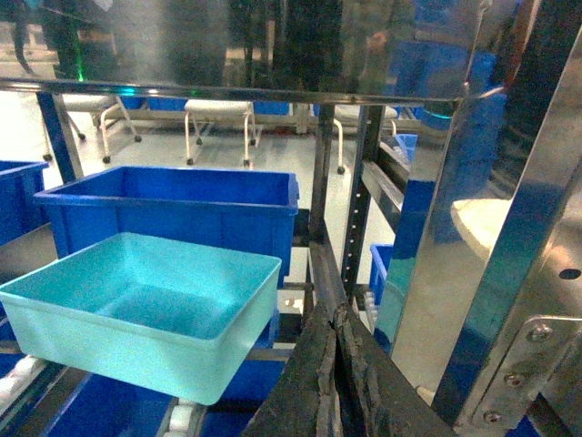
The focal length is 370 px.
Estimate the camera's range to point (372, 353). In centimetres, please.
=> 8.0 cm.
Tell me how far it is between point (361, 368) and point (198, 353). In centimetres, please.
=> 37.7 cm.
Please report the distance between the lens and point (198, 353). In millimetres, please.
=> 421 mm.
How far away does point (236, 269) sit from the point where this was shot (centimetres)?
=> 65.4 cm.
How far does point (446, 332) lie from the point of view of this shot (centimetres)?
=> 22.7 cm.
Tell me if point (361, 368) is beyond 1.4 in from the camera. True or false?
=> True.
